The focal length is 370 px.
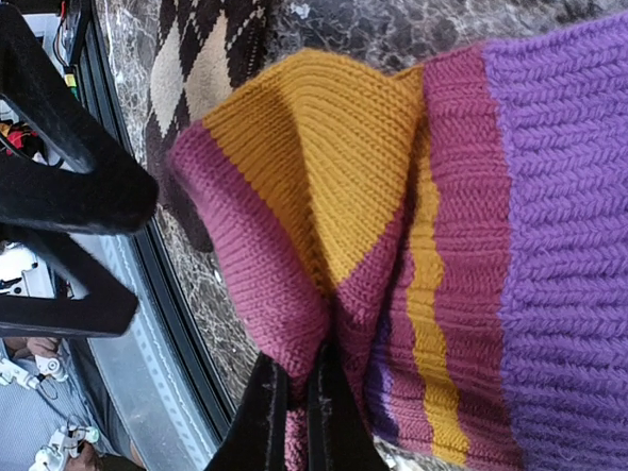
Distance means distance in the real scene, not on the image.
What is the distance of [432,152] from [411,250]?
0.02m

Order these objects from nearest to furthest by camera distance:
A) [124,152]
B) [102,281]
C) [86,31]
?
[124,152] → [102,281] → [86,31]

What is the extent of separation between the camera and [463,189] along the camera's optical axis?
59 millimetres

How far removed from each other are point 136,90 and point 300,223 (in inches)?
6.16

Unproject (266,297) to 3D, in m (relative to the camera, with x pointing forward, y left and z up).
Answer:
(0.071, 0.009, -0.012)

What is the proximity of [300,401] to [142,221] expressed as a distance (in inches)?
1.96

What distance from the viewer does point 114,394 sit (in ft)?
1.58

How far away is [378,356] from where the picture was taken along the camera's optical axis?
0.08 metres

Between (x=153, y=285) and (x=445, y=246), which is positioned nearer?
(x=445, y=246)

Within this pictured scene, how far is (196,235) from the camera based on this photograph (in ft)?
0.42

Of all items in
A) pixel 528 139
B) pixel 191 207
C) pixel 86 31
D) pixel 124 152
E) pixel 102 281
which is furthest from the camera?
pixel 86 31

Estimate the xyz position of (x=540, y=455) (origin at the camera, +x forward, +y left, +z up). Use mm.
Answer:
(52, -44, -41)

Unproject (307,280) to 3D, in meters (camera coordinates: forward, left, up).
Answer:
(0.073, 0.001, -0.009)

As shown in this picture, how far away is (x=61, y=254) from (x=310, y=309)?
77mm

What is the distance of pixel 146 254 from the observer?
20.4 centimetres

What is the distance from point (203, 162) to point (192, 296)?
11.8 cm

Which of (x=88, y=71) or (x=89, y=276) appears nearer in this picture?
(x=89, y=276)

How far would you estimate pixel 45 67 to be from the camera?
6.6cm

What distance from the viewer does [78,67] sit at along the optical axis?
0.873 feet

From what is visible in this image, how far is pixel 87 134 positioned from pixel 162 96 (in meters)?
0.08

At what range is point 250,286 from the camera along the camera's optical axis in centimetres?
7.1

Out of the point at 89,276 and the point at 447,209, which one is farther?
the point at 89,276

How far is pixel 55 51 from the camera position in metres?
0.28
